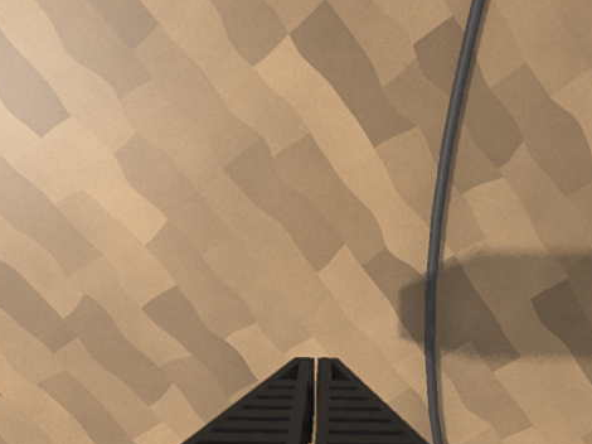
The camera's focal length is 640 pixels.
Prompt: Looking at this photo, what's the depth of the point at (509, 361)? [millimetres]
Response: 214 millimetres.

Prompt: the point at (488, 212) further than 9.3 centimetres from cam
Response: Yep.

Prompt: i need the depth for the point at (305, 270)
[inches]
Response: 8.1 inches.

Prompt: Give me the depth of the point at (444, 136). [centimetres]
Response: 18.7 centimetres.

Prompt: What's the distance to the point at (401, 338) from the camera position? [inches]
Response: 8.4 inches.

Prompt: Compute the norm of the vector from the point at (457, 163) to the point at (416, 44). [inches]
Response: 1.5 inches.

